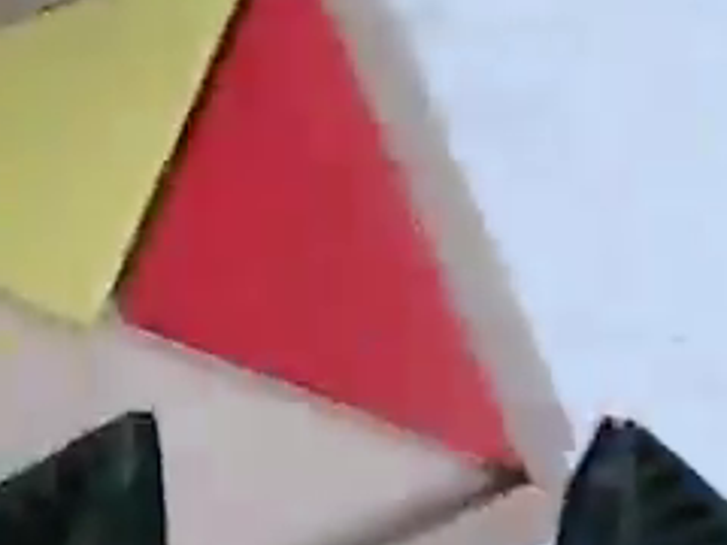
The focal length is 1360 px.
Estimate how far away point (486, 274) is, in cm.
22.5
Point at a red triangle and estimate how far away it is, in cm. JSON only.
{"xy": [289, 213], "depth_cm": 22.0}
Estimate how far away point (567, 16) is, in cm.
22.5
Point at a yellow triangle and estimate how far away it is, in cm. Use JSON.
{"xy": [16, 122], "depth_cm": 21.9}
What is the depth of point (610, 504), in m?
0.12
